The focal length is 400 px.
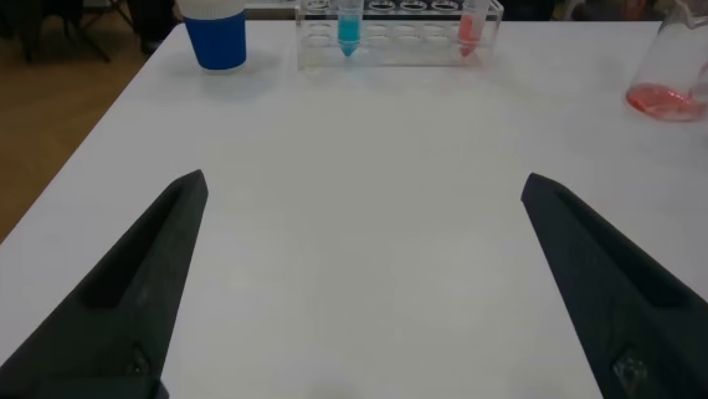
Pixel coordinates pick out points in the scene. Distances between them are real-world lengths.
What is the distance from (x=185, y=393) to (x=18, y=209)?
4.891 ft

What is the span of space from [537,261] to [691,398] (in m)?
0.226

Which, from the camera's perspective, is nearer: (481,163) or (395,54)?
(481,163)

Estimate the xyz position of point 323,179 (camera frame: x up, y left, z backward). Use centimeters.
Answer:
(1.7, 2.6, -34.0)

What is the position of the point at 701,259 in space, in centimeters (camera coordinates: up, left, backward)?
(-4.2, -24.5, -29.3)

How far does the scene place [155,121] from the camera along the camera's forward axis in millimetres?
398

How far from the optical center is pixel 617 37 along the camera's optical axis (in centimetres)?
59.3

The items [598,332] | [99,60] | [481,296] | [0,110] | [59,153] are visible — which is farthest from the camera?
[99,60]

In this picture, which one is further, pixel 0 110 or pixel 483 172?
pixel 0 110

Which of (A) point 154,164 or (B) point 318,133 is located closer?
(A) point 154,164

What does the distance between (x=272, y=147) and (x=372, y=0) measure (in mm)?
258

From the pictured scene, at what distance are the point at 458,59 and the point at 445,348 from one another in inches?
15.14

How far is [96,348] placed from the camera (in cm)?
6.8

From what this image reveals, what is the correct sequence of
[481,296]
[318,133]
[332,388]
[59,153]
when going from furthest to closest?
[59,153], [318,133], [481,296], [332,388]

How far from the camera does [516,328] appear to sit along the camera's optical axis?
0.805 feet

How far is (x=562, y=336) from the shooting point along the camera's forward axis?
24.3cm

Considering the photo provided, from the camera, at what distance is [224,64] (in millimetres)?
465

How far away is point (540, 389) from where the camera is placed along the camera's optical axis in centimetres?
21.9

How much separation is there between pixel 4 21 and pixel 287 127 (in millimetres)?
2499

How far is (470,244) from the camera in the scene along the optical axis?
0.965ft

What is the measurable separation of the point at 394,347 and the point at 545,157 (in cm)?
24.3

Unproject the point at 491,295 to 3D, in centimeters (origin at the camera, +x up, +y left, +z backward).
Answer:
(-6.2, -8.8, -26.3)

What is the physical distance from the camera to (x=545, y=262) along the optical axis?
11.14 inches
